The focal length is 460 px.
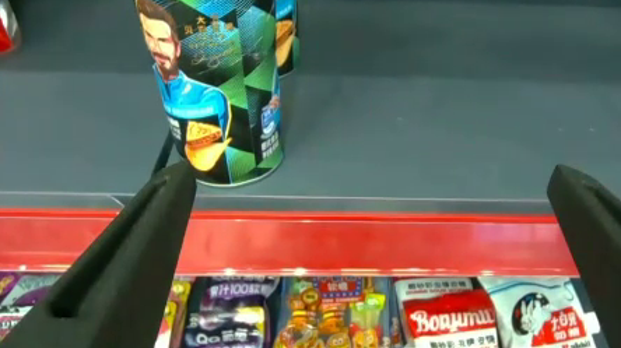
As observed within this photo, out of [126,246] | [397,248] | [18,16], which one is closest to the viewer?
[126,246]

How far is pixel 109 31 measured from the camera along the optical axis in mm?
430

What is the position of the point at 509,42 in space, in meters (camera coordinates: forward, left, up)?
(0.422, -0.185, 0.122)

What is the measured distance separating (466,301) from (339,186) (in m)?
0.444

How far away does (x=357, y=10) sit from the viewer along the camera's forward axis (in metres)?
0.467

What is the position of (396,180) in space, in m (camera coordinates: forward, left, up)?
(0.285, -0.054, -0.005)

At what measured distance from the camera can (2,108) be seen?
347 mm

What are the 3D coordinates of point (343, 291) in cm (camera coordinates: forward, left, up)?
(65.5, -4.7, -17.0)

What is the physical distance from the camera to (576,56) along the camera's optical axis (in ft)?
1.324

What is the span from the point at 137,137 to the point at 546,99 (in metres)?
0.306

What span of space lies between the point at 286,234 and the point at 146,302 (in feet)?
0.571

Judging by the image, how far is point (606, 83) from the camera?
1.223 ft

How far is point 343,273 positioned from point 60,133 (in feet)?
0.703

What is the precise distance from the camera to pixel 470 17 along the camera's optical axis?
0.458m

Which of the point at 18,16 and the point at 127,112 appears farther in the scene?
the point at 18,16

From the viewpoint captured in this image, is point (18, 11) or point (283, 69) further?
point (18, 11)

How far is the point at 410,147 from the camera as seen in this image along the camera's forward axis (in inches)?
12.24

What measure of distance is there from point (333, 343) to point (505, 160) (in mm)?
395

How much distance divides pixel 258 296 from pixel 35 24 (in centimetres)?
42.8

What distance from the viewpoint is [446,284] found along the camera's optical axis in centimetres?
66.8

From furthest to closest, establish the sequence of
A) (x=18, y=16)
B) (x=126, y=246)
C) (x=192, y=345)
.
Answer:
(x=192, y=345), (x=18, y=16), (x=126, y=246)

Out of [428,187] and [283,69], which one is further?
[283,69]

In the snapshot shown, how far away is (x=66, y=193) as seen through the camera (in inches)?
11.13
